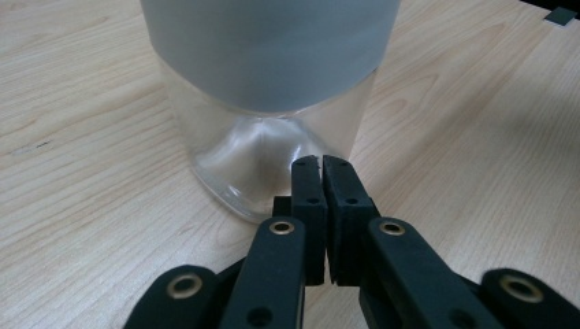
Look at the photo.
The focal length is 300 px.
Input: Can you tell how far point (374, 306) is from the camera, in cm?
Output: 7.0 cm
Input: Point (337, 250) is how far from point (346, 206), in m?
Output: 0.013 m
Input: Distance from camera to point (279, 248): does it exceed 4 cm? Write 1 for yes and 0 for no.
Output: 1
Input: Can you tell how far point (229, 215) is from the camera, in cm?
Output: 20.0 cm
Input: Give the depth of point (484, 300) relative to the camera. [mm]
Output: 55 mm
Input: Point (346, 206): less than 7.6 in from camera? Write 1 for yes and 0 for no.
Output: 1
